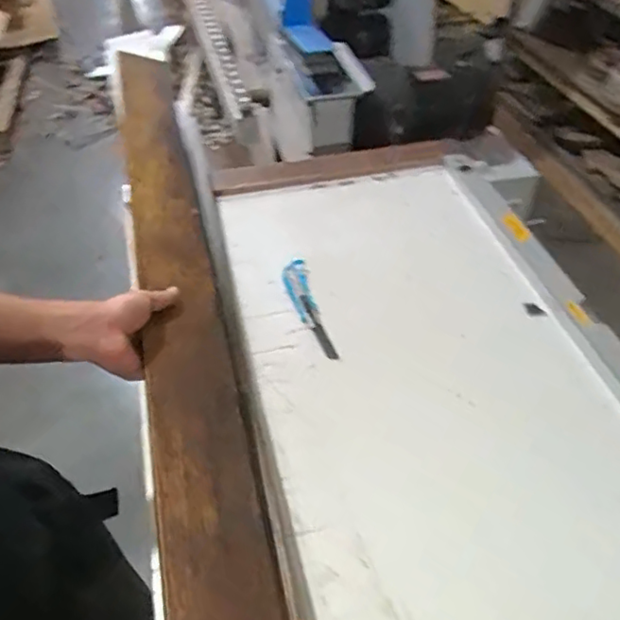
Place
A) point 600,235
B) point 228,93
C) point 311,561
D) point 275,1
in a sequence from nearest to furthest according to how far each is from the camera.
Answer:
point 311,561 < point 228,93 < point 275,1 < point 600,235

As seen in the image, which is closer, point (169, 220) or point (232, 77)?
point (169, 220)

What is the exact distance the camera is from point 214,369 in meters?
0.709

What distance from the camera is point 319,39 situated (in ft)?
5.057

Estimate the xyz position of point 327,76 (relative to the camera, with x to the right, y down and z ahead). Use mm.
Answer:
(43, -578, 1509)

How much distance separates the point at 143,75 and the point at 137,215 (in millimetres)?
449

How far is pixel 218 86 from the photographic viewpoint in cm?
151.2

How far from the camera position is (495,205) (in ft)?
3.726

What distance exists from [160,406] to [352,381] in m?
0.321

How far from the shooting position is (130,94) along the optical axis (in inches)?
44.64

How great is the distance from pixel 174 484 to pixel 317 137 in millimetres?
1145

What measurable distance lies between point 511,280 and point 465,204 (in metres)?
0.217

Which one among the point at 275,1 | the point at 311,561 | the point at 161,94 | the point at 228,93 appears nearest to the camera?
the point at 311,561

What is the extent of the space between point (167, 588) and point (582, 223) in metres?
2.229

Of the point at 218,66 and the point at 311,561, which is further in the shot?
the point at 218,66

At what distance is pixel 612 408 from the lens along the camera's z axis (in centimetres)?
81.2

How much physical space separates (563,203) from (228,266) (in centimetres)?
181.4

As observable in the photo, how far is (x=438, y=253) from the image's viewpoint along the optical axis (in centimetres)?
115.9

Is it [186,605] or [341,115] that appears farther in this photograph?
[341,115]

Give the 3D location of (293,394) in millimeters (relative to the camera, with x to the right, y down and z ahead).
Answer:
(-23, 119, 860)

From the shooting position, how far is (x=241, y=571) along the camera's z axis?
1.805 feet

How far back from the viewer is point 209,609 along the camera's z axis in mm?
519

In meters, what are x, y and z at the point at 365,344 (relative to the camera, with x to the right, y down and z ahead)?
(0.091, 0.057, 1.002)
